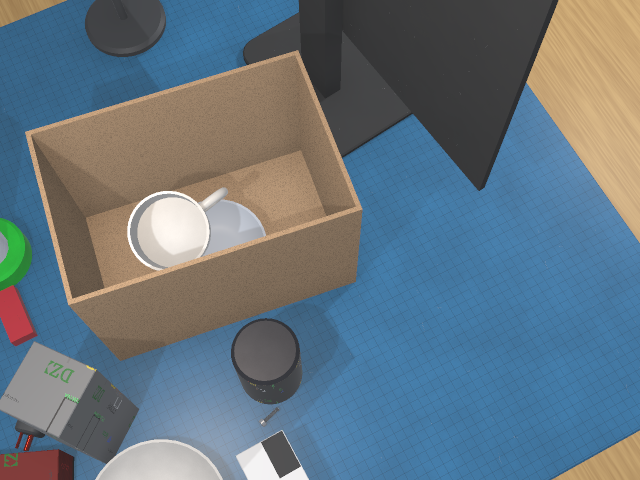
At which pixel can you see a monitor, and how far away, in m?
[422, 61], 0.886 m

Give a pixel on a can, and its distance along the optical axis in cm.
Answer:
(267, 360), 90.6 cm

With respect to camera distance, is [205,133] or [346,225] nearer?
[346,225]

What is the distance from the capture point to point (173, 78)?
3.828 ft

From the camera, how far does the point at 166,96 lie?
35.70 inches

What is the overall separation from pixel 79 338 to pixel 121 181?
0.645 ft

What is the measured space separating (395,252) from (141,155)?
332 mm

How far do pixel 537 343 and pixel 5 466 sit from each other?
62.0 centimetres

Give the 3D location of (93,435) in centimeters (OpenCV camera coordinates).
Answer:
(-23.3, 20.1, 87.7)

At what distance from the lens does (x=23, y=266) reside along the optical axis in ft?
3.42

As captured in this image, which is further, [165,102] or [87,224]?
[87,224]

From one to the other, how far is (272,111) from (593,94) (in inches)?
43.21

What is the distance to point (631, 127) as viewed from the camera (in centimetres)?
184.0

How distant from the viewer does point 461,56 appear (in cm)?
80.8

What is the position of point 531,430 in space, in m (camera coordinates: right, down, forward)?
(0.244, 0.220, 0.984)

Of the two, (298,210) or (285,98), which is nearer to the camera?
(285,98)

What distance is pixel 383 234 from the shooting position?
42.43 inches

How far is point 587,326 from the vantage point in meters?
1.03

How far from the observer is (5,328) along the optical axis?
101.8cm
